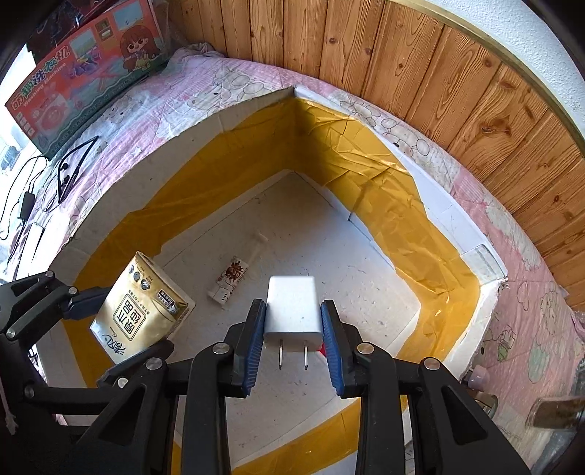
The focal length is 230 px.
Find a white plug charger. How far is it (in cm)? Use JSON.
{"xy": [293, 327], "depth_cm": 10.4}
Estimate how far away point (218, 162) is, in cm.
17.5
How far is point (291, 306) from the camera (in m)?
0.113
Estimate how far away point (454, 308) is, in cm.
13.8
